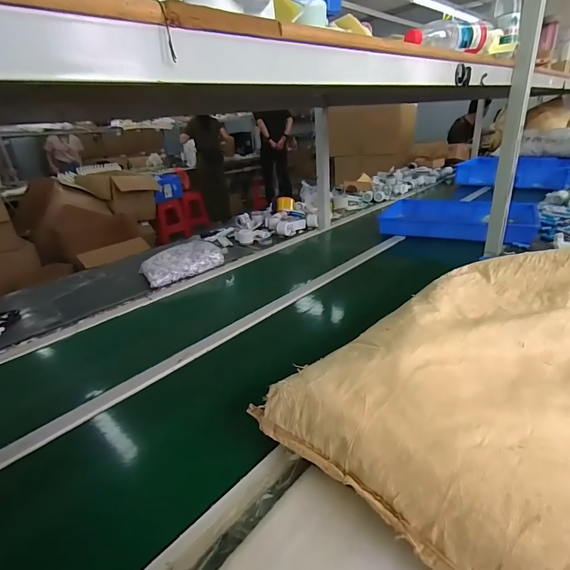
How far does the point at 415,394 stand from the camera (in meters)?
0.41

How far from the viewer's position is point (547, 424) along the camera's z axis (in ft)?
1.20

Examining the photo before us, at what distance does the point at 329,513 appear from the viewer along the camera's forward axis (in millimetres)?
445

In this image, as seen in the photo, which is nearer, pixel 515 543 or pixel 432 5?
pixel 515 543

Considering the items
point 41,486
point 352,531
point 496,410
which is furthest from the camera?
point 41,486

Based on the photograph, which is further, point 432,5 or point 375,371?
point 432,5

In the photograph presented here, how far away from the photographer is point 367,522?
43.1 cm

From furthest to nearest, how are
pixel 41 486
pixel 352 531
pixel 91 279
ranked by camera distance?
pixel 91 279
pixel 41 486
pixel 352 531

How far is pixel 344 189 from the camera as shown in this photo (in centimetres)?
200.7

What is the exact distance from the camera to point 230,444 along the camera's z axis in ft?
2.44

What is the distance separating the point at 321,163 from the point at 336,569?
1.34 m

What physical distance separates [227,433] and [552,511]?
0.57m

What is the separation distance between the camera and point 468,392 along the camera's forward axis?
407mm

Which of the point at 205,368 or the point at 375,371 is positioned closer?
the point at 375,371

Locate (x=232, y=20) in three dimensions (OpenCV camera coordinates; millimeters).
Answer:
(-48, -245, 330)

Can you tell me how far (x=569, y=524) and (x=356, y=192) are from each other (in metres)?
1.84

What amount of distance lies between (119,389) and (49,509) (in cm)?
22.5

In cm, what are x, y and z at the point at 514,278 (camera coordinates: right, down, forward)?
(45.5, -1.3, 70.6)

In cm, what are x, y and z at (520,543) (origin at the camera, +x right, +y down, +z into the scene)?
(20.3, 22.2, 30.7)

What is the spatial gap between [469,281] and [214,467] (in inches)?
24.88

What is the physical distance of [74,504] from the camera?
1.757 feet

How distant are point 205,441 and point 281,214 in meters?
1.11

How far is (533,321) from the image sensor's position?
0.52 m
